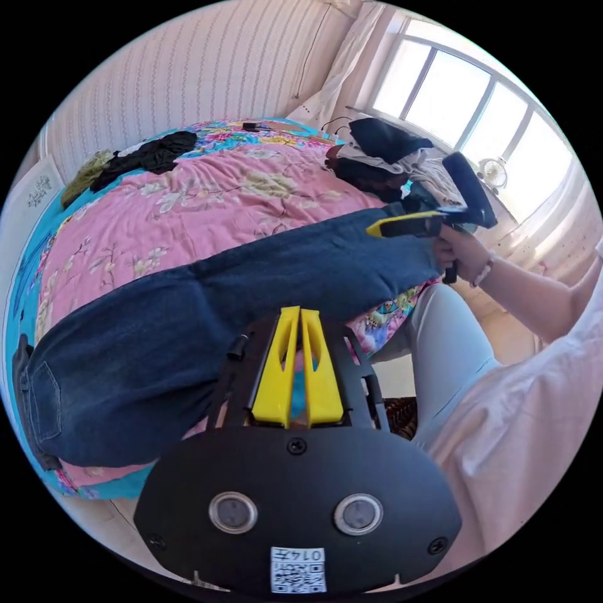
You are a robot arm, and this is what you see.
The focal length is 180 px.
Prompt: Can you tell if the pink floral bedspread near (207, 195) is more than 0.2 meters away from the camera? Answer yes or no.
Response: Yes

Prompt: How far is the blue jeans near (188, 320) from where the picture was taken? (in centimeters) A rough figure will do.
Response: 22 centimeters

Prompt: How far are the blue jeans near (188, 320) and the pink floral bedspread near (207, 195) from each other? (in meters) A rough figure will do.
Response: 0.38 meters

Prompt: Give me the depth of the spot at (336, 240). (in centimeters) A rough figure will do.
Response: 37 centimeters

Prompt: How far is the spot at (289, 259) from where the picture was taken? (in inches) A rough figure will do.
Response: 12 inches

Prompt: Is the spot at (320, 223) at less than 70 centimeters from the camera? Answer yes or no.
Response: Yes

